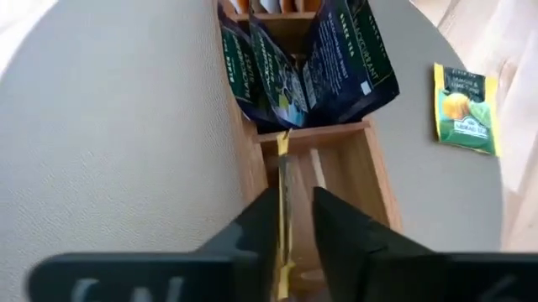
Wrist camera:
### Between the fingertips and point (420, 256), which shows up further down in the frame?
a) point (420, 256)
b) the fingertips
a) point (420, 256)

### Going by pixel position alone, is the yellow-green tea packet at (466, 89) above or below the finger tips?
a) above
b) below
a) above

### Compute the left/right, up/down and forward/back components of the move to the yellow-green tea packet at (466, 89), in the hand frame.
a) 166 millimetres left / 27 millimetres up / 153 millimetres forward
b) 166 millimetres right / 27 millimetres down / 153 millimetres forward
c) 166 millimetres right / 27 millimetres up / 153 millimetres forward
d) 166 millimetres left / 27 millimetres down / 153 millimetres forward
c) 166 millimetres right / 27 millimetres up / 153 millimetres forward

